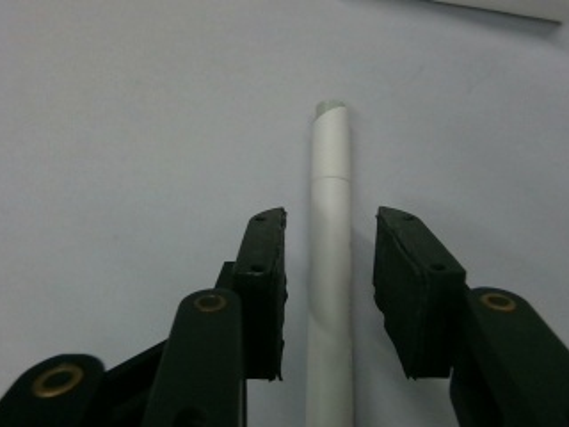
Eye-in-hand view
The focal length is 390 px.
Can you measure the spot at pixel x=301, y=198 to the thin white stick at pixel x=329, y=178? -> 1.4 cm
So which is further, the thin white stick at pixel x=329, y=178 or the spot at pixel x=88, y=64? -> the spot at pixel x=88, y=64
So how far away from us is the spot at pixel x=24, y=148 in this picture? -> 14.9 cm
Given the spot at pixel x=56, y=89 and the spot at pixel x=31, y=326, return the one closer to the camera. -> the spot at pixel x=31, y=326
camera to the spot at pixel x=566, y=317 distance pls -> 11.0 cm
What depth would a depth sensor at the camera report for the spot at pixel x=491, y=267? -> 11.6 cm
Distance from camera to the spot at pixel x=301, y=198: does it exceed 8 cm? Yes or no? -> yes
